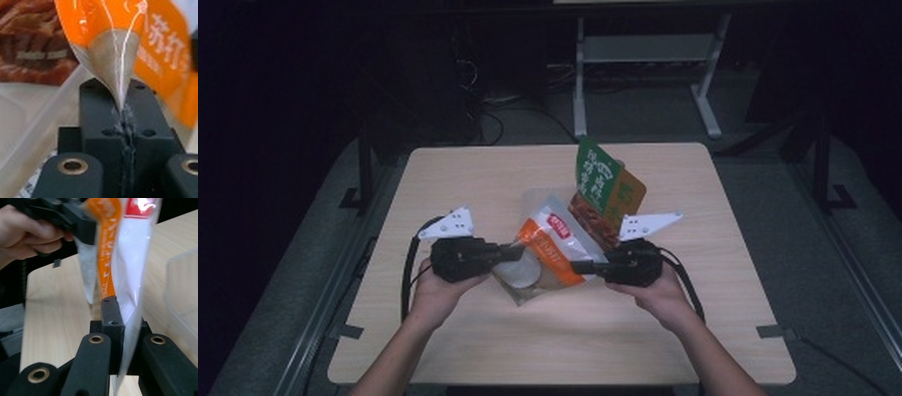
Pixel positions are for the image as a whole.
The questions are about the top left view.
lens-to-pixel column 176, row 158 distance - 77 millimetres
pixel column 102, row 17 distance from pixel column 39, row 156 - 200 millimetres
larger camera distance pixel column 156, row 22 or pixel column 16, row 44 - Pixel column 16, row 44
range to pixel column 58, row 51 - 309 millimetres
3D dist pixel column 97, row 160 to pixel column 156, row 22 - 83 millimetres
